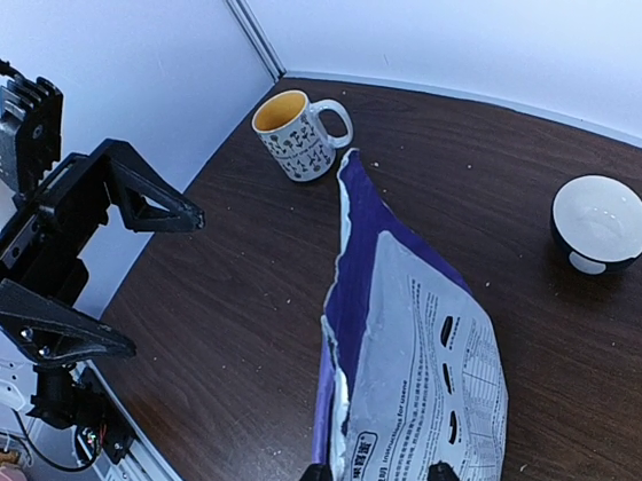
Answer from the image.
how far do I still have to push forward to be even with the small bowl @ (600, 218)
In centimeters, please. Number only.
32.9
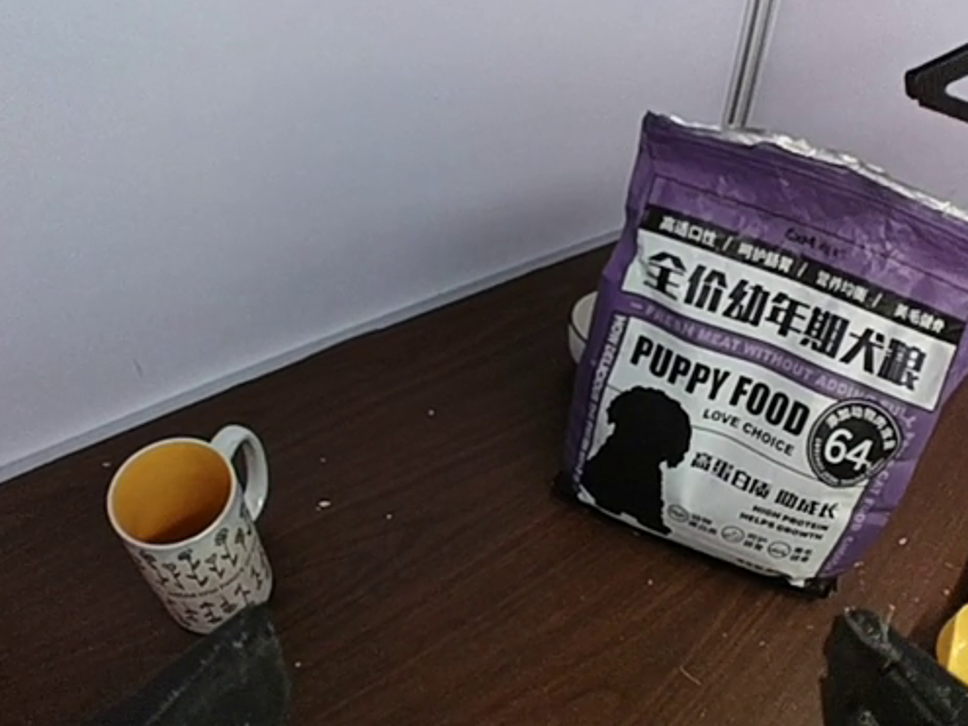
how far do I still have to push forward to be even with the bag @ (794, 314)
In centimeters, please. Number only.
29.7
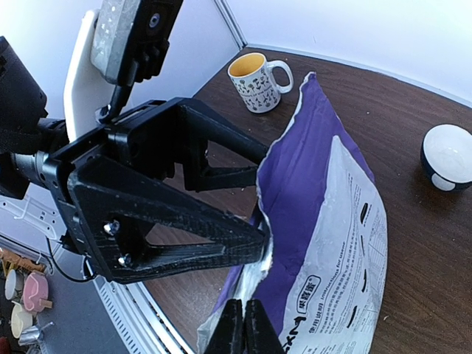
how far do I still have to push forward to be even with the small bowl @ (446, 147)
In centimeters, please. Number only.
25.6
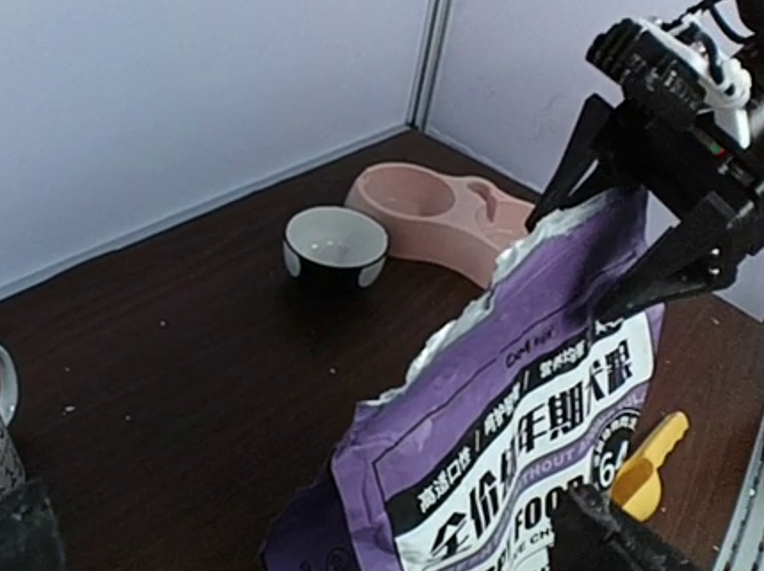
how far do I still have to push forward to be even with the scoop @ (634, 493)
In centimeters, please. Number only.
21.5
